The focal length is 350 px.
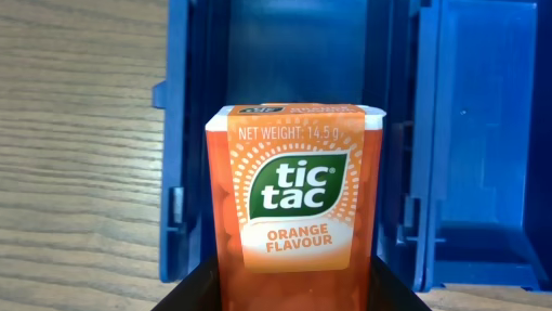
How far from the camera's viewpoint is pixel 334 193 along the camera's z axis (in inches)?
3.02

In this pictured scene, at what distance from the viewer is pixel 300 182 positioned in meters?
0.076

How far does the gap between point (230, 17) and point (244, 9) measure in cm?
1.0

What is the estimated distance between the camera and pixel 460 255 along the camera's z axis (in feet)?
0.624

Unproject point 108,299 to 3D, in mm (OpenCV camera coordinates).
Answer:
(-99, 85, 213)

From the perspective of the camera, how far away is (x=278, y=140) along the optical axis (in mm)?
74

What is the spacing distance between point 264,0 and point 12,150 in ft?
0.565

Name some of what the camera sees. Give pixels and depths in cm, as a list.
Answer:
- orange candy box (296, 220): 7.8 cm
- blue three-bin tray (179, 113): 12.7 cm

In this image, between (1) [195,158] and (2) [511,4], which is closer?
(1) [195,158]

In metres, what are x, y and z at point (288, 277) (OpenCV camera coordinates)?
(0.003, 0.028, 0.082)

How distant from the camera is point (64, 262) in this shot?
8.35 inches

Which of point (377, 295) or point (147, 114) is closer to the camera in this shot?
point (377, 295)

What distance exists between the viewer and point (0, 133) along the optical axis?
0.209 meters

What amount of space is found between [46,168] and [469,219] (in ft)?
0.832

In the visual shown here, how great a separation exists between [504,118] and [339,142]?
0.598 feet

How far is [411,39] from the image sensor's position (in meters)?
0.131

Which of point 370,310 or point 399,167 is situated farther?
point 399,167

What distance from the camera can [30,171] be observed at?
0.689ft
